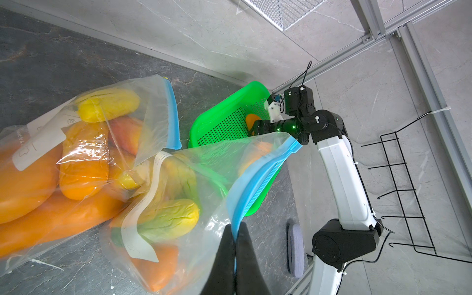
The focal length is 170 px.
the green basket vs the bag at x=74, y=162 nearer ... The bag
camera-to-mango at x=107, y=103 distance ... 24.2 cm
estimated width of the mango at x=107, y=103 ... 4.4 cm
